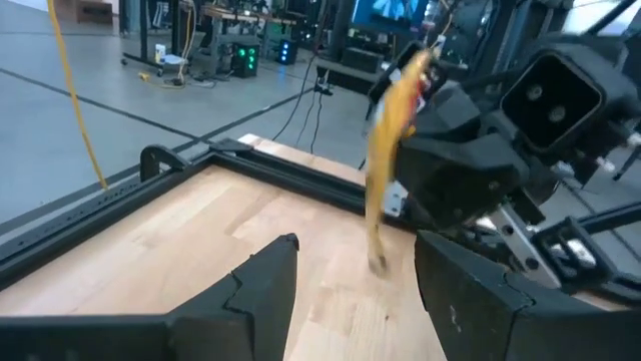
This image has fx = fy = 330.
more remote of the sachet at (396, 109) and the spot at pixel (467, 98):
spot at pixel (467, 98)
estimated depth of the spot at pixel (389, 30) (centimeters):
111
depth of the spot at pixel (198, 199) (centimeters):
46
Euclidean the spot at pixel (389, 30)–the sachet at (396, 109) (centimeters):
111
